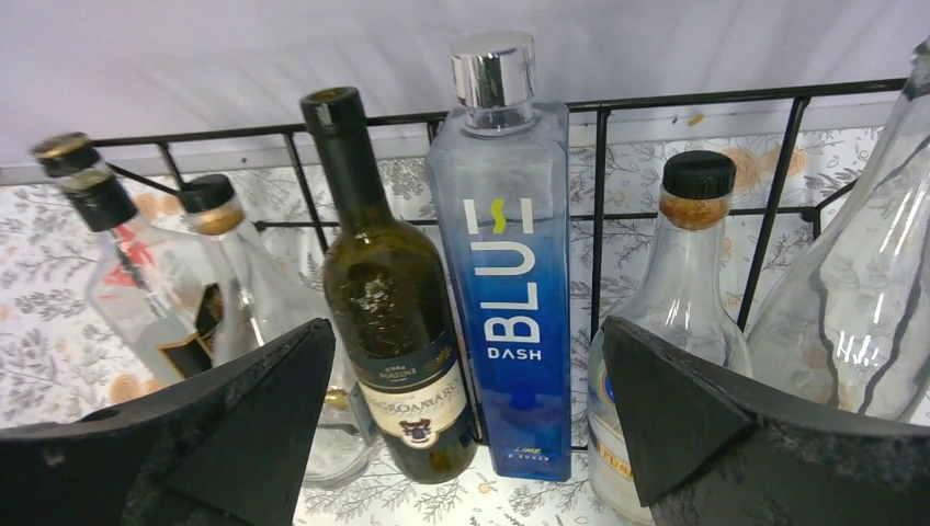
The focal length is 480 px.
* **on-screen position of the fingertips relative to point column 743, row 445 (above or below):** Above.
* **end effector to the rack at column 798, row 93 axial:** 10.5 centimetres.
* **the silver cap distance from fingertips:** 10.4 centimetres.
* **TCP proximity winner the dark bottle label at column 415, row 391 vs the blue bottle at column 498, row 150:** The blue bottle.
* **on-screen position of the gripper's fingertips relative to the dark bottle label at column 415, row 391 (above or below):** Above.
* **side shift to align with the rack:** 14.2 centimetres to the right.
